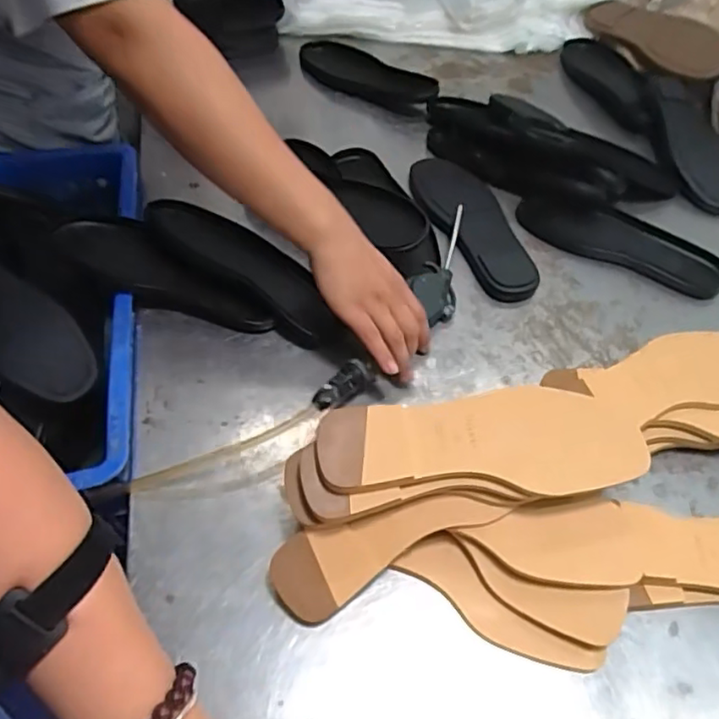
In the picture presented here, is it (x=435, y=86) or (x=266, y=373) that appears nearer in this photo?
(x=266, y=373)

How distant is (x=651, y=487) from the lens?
1.739ft

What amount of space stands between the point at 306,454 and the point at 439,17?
36.87 inches

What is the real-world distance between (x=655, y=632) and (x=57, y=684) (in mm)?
399

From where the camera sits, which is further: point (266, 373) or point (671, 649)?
point (266, 373)

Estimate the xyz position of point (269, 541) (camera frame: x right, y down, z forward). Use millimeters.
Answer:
(-69, 146, 511)

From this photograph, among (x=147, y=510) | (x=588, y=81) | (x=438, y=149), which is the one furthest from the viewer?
(x=588, y=81)

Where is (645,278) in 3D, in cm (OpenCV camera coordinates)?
(32.0, -9.0, 66.6)

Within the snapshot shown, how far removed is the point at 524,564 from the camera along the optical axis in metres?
0.463

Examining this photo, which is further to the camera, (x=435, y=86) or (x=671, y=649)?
(x=435, y=86)

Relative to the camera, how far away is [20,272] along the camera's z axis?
694 millimetres

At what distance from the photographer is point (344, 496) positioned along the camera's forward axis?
45.7 centimetres

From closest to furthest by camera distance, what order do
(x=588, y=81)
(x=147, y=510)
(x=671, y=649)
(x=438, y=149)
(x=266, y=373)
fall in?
(x=671, y=649) → (x=147, y=510) → (x=266, y=373) → (x=438, y=149) → (x=588, y=81)

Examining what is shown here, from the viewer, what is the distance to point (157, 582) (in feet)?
1.624

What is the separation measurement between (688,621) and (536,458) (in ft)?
0.579

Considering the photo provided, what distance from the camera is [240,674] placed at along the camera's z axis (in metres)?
0.449

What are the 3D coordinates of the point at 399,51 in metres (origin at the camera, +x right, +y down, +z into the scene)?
(0.075, -0.532, 1.061)

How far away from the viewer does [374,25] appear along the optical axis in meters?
1.064

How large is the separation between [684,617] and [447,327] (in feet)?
1.077

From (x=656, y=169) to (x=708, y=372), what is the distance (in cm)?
35.4

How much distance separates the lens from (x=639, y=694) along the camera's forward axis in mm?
439

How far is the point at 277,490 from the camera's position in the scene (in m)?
0.531

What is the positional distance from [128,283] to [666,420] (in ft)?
1.738
